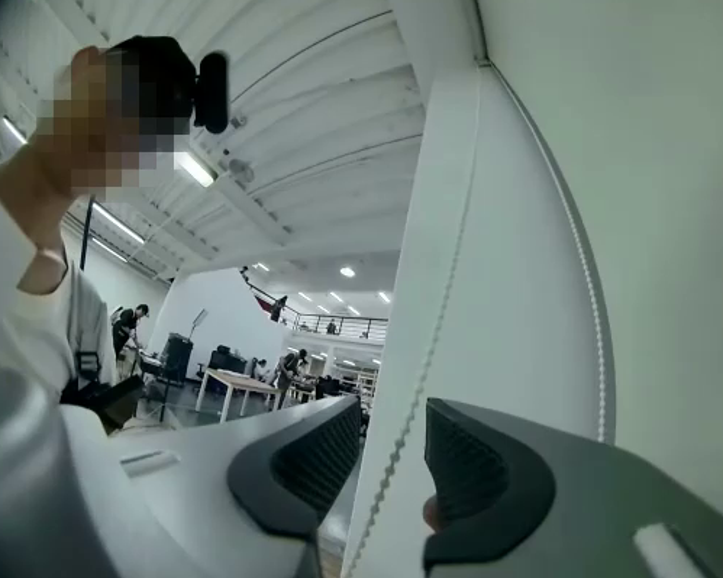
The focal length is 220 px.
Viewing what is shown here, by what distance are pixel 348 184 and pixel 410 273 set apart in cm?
159.3

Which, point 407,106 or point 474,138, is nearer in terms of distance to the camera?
point 474,138

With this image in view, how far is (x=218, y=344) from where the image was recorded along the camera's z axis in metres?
4.04

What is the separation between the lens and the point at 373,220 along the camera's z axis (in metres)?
1.90

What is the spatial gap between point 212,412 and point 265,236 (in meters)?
2.74

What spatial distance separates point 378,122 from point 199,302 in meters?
4.37

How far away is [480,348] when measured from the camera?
6.57 inches

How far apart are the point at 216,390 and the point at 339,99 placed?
15.210ft

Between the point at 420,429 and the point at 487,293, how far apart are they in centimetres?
13.6

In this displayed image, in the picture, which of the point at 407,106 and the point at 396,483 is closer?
the point at 396,483

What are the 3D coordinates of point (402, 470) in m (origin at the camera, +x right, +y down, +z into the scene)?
(0.028, 0.149, 0.145)

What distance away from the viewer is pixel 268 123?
4.155ft

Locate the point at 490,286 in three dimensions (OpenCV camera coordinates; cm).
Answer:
(12.2, -0.3, 18.5)

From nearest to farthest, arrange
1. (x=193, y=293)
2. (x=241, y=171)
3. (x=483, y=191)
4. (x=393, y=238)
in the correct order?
(x=483, y=191), (x=241, y=171), (x=393, y=238), (x=193, y=293)

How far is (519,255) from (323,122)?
148.8 cm

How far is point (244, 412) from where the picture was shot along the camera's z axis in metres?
3.37

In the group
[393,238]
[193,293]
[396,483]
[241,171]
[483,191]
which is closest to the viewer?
[396,483]

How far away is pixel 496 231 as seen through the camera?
0.676ft

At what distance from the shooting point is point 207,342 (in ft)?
12.81

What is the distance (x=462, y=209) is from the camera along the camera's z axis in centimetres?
23.8

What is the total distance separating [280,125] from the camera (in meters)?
1.27

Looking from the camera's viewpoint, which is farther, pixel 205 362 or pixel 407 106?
pixel 205 362

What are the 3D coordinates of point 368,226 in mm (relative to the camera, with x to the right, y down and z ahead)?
(57, -548, 1893)
